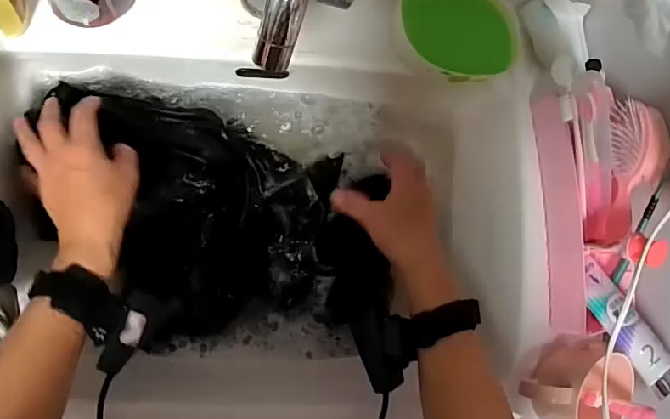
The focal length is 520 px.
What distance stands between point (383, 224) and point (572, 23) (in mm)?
362

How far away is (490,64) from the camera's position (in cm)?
57.3

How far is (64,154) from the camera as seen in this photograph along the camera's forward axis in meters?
0.37

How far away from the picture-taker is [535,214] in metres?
0.53

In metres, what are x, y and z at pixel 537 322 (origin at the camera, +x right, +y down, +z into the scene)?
(0.220, 0.121, 0.518)

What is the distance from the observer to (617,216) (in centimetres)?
47.9

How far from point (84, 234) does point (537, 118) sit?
1.511 feet

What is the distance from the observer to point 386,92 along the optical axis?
0.58 m

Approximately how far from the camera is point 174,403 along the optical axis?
0.40m

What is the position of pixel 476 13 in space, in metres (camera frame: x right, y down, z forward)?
(0.167, -0.208, 0.540)

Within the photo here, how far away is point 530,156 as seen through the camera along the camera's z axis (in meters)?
0.53

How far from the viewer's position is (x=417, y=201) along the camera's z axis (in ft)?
1.54

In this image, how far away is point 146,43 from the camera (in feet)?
1.50

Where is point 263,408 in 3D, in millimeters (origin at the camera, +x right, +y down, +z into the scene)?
(-52, 167, 414)
